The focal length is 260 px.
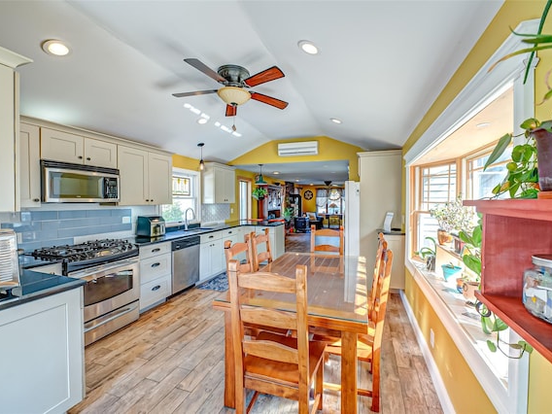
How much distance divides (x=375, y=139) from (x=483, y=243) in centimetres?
377

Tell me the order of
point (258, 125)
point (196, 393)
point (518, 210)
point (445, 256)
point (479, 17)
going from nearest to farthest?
point (518, 210)
point (479, 17)
point (196, 393)
point (445, 256)
point (258, 125)

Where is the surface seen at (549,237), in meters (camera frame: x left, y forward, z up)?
(-0.68, 0.64, -0.08)

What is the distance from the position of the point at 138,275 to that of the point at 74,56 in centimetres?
234

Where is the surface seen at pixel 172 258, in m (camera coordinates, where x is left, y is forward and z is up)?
(1.51, 3.92, -0.76)

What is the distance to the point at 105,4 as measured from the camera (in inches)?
76.0

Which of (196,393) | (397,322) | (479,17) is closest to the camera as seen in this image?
(479,17)

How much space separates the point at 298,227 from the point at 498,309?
11111 mm

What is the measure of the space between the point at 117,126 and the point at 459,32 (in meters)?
3.67

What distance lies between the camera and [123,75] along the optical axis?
9.01 ft

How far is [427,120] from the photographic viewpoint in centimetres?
245

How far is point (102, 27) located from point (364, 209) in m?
3.97

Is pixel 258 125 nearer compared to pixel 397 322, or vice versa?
pixel 397 322

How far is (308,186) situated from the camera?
14278 mm

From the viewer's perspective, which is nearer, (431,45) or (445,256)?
(431,45)

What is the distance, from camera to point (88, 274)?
266 cm

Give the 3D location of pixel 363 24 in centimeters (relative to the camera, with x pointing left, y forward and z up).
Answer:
(-52, 155, 107)

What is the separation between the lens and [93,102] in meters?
2.93

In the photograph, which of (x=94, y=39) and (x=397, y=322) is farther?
(x=397, y=322)

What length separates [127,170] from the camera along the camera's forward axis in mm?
3613

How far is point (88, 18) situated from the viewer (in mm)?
2078

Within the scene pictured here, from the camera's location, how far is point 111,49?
241cm

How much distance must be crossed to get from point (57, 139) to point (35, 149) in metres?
0.24
